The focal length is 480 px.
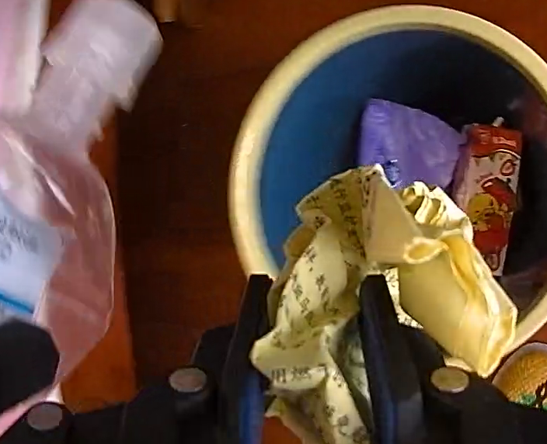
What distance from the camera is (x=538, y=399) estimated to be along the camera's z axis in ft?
1.355

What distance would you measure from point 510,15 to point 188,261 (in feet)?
1.703

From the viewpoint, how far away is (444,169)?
39.0 centimetres

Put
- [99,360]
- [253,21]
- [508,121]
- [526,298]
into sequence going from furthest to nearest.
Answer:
1. [253,21]
2. [99,360]
3. [508,121]
4. [526,298]

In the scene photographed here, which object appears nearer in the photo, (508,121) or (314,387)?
(314,387)

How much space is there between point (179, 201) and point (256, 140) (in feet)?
1.154

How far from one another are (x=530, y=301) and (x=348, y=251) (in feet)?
0.695

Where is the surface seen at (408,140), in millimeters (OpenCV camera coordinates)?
(115, -68, 389)

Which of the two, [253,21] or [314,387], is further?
[253,21]

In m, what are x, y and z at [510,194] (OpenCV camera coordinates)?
(0.204, -0.020, 0.374)

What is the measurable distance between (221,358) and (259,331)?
0.012 m

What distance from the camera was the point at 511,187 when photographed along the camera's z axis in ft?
1.226

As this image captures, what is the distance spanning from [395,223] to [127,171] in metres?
0.640

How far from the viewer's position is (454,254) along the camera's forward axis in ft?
0.357

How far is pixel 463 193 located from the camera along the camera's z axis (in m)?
0.385

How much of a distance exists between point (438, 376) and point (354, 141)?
36.4 centimetres

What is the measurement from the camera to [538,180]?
364 millimetres

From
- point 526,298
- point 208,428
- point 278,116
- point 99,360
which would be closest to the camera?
point 208,428

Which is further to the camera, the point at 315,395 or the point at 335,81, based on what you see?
the point at 335,81

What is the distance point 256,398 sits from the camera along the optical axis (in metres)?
0.089

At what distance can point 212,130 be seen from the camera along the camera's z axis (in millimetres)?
623

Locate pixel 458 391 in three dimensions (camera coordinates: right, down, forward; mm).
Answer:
(32, 31, 77)

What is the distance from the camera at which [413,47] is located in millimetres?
307
